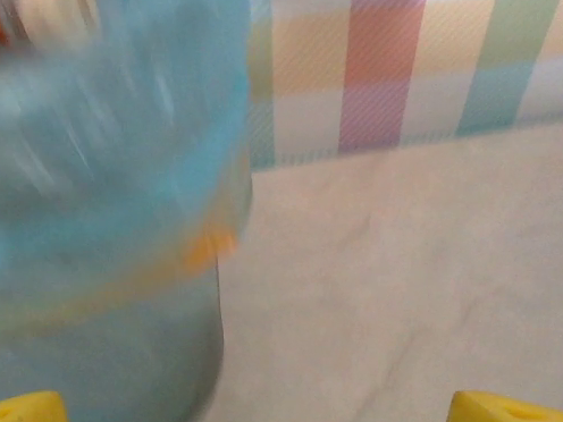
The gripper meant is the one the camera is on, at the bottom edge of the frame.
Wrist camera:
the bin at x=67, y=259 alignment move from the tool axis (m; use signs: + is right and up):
(-0.058, 0.009)
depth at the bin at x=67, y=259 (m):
0.138
